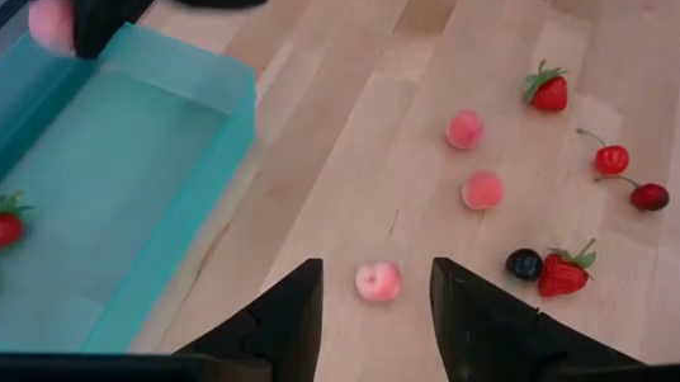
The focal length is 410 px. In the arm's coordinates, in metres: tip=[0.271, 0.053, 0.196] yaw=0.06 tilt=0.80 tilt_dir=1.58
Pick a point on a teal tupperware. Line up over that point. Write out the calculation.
Teal tupperware: at (114, 135)
Where the gripper would land: (339, 359)
Gap right in the image ≈ -0.196 m
Gap up in the image ≈ 0.184 m
Image right, in the arm's axes = (cos(yaw), sin(yaw)) = (cos(0.06), sin(0.06)) = (0.998, 0.060)
Image up, in the arm's axes = (-sin(yaw), cos(yaw)) = (-0.060, 0.998)
Move = gap right · image right + gap up · image up = -0.196 · (0.998, 0.060) + 0.184 · (-0.060, 0.998) = (-0.207, 0.172) m
Goal = tip + move = (0.271, 0.053) + (-0.207, 0.172) = (0.064, 0.225) m
Length of the move = √((-0.207)² + 0.172²) = 0.269 m
Lined up before the move (within 0.02 m)? 0.269 ≥ 0.02, so no
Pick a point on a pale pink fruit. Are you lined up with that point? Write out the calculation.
Pale pink fruit: at (481, 192)
Where the gripper would land: (339, 359)
Gap right in the image ≈ 0.114 m
Gap up in the image ≈ 0.125 m
Image right, in the arm's axes = (cos(yaw), sin(yaw)) = (cos(0.06), sin(0.06)) = (0.998, 0.060)
Image up, in the arm's axes = (-sin(yaw), cos(yaw)) = (-0.060, 0.998)
Move = gap right · image right + gap up · image up = 0.114 · (0.998, 0.060) + 0.125 · (-0.060, 0.998) = (0.106, 0.132) m
Goal = tip + move = (0.271, 0.053) + (0.106, 0.132) = (0.377, 0.185) m
Length of the move = √(0.106² + 0.132²) = 0.169 m
Lined up (within 0.02 m)? 0.169 ≥ 0.02, so no
